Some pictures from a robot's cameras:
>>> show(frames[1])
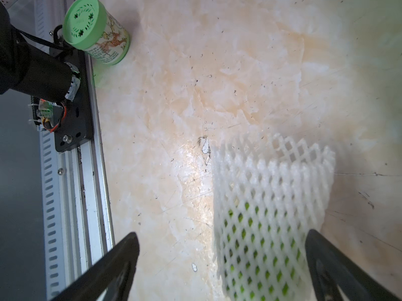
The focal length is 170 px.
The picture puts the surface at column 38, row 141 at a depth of 330mm.
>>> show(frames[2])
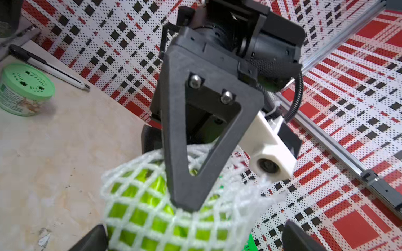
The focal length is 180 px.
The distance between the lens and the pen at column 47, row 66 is 388mm.
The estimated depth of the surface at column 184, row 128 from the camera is 90mm.
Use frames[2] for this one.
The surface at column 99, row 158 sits 366mm from the camera.
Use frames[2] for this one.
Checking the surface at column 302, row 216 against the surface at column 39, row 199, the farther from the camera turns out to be the surface at column 302, row 216.
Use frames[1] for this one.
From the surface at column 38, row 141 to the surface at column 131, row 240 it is 346mm.
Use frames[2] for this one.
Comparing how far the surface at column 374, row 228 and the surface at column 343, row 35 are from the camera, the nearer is the surface at column 374, row 228.
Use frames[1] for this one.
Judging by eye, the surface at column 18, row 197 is 330mm from the camera.
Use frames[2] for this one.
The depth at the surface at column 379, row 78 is 642mm.
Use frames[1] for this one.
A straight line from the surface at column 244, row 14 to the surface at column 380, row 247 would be 265mm long.
